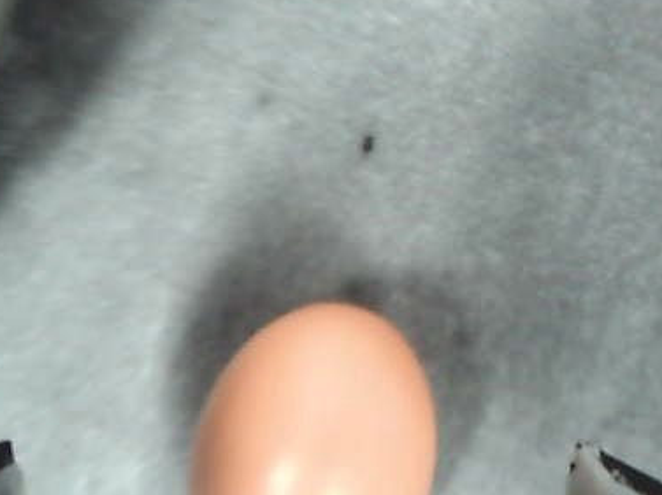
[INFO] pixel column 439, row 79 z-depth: 17 cm.
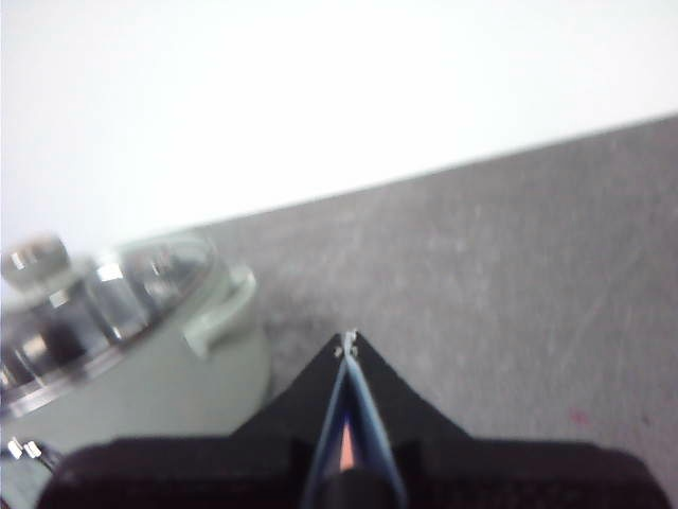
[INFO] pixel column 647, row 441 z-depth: 27 cm.
